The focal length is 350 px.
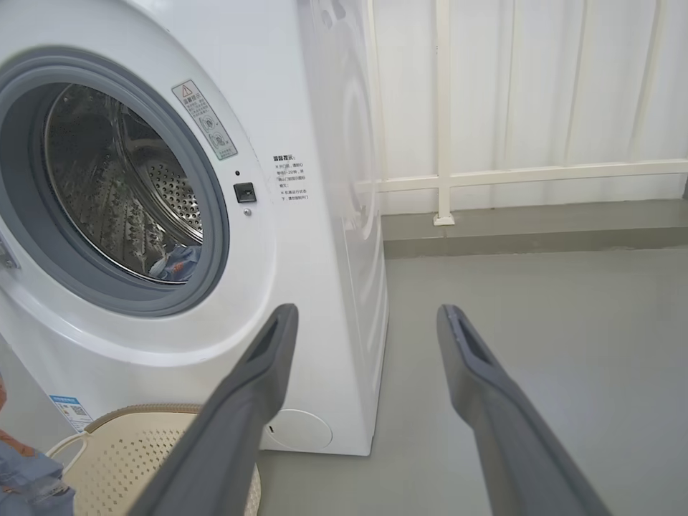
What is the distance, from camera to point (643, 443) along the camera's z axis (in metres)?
0.481

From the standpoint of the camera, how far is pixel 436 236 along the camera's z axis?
1051 millimetres

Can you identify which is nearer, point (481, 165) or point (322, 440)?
point (322, 440)

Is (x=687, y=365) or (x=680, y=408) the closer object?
(x=680, y=408)

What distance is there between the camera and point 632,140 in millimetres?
936

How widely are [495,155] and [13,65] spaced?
1.049 metres

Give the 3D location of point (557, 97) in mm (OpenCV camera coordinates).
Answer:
(590, -444, 929)

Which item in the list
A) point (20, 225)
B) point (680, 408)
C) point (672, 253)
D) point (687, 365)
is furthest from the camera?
point (672, 253)

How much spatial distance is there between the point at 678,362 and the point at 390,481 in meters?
0.561

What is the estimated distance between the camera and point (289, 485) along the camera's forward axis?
20.87 inches

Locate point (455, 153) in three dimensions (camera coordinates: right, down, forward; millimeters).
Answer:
(338, -315, 1042)

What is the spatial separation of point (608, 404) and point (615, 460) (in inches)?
4.07

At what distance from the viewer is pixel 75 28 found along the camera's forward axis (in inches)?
12.61

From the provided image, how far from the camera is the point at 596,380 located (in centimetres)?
59.2

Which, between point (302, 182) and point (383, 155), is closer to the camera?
point (302, 182)

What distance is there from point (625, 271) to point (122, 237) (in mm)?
1118

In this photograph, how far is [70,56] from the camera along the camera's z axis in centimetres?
33.5

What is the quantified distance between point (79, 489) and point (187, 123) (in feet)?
1.746

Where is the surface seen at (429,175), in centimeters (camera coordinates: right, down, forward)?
(26.5, -25.4, 106.6)

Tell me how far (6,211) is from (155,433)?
38.0 centimetres

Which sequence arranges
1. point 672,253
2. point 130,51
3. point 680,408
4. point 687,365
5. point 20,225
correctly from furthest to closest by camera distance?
1. point 672,253
2. point 687,365
3. point 680,408
4. point 20,225
5. point 130,51

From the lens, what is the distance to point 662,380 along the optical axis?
56.4 cm

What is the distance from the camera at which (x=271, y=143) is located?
0.329m
